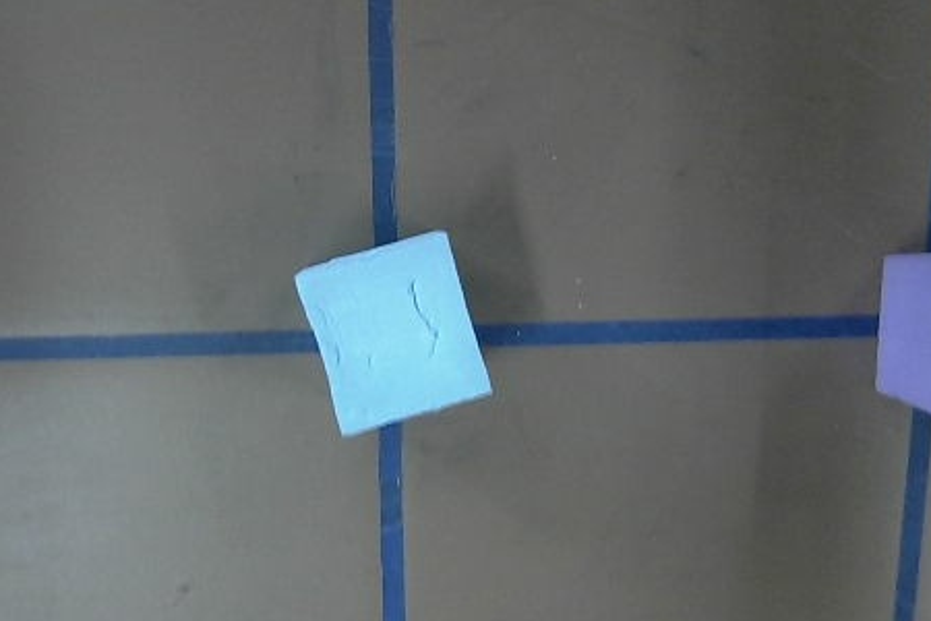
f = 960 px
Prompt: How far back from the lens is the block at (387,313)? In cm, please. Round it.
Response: The camera sees the block at (387,313) at a depth of 35 centimeters.

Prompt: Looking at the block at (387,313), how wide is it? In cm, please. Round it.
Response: The real-world width of the block at (387,313) is close to 5 centimeters.

